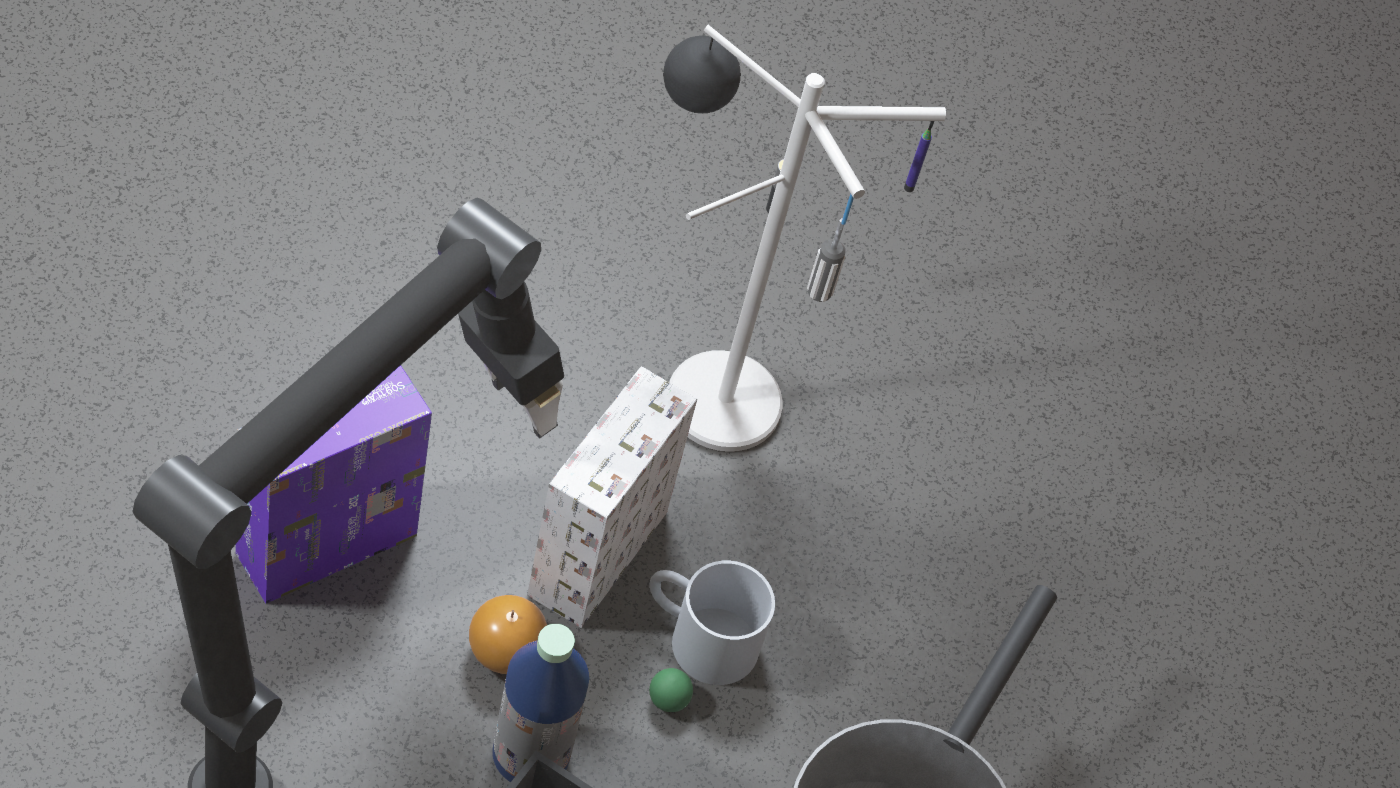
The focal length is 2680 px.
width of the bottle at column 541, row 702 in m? 0.07 metres
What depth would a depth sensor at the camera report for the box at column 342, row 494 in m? 2.35 metres
